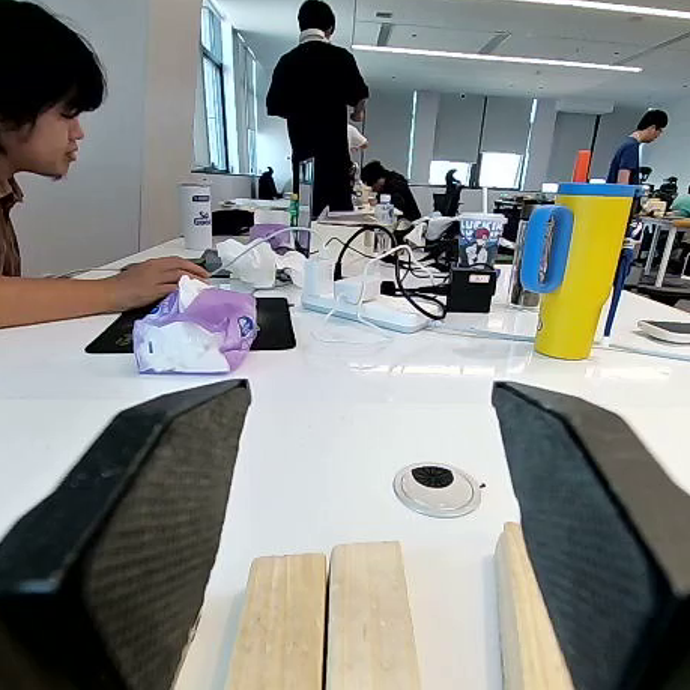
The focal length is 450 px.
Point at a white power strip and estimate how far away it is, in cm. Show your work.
Location: (388, 313)
Opposite edges: (314, 294), (429, 322)
Size in pixels = sqrt((429 - 314)^2 + (322 - 294)^2) = 118 px
Physical size ≈ 19.2 cm
Depth = focal length * physical size / size in pixels = 450 * 19.2 / 118 = 73.2 cm
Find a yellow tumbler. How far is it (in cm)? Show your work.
Location: (588, 215)
Opposite edges: (543, 354), (589, 184)
Size in pixels = sqrt((589 - 543)^2 + (354 - 184)^2) = 176 px
Physical size ≈ 20.6 cm
Depth = focal length * physical size / size in pixels = 450 * 20.6 / 176 = 52.7 cm
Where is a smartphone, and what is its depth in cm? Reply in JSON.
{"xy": [678, 332], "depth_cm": 65.4}
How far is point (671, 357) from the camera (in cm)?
60.2
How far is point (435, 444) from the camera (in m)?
0.369
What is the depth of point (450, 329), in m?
0.677
